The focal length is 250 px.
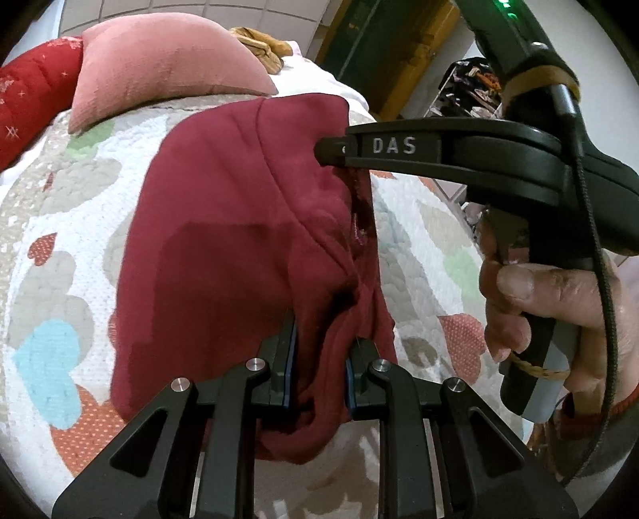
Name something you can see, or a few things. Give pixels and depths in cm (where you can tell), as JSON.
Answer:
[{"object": "dark red garment", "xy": [240, 248], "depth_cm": 12.5}, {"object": "heart-patterned quilt", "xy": [48, 224]}]

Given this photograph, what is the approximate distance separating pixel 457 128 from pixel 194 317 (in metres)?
0.129

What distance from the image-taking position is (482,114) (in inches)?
49.81

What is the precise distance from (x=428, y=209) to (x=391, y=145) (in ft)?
1.105

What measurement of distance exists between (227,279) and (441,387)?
0.106m

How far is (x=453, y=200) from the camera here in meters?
1.440

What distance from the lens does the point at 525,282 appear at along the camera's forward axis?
6.8cm

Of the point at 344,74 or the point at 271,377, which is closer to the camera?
the point at 271,377

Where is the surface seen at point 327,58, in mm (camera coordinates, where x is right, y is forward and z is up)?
(126, 2079, 2281)

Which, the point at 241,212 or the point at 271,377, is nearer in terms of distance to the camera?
the point at 271,377

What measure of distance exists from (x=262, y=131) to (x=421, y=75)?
249.8 centimetres

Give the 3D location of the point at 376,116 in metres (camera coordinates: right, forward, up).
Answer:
(0.640, 2.254, 1.547)

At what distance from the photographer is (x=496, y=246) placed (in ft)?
0.280

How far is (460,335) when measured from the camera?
0.238 meters

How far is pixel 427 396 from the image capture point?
65 mm

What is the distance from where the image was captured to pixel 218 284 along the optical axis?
0.116 m

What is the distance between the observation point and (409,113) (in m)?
2.032

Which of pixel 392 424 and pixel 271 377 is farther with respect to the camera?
pixel 271 377
